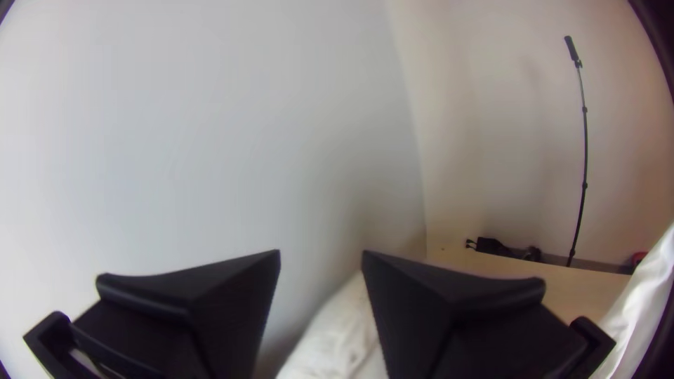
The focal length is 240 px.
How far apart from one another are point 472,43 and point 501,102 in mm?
405

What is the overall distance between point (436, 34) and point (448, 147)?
0.610 m

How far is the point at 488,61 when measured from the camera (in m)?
1.021

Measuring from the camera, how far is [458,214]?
3.397 feet

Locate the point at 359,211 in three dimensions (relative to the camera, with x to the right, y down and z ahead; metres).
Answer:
(0.107, 0.046, 0.645)

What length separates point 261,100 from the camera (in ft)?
1.460

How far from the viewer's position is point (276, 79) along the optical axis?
1.510 feet

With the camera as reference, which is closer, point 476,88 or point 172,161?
point 172,161

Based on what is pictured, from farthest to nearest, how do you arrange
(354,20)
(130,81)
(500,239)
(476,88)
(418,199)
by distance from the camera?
1. (500,239)
2. (476,88)
3. (418,199)
4. (354,20)
5. (130,81)

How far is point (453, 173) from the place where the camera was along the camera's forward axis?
38.25 inches

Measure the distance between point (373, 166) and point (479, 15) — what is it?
133.0cm

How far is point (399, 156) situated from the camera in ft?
2.447

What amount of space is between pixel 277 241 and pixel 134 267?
0.298 meters

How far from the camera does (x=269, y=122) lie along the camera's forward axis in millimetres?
462

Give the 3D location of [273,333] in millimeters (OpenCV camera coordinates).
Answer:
(-111, 331, 500)

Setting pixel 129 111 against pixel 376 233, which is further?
pixel 376 233

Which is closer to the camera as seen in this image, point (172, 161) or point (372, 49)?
point (172, 161)

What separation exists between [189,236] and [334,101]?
441mm

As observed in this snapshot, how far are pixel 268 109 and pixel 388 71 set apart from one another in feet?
1.507

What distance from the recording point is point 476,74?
3.625ft

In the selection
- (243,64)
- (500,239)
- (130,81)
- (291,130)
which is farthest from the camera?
(500,239)

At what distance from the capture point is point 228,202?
427mm

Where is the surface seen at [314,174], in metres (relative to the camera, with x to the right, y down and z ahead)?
(-0.012, -0.045, 0.543)
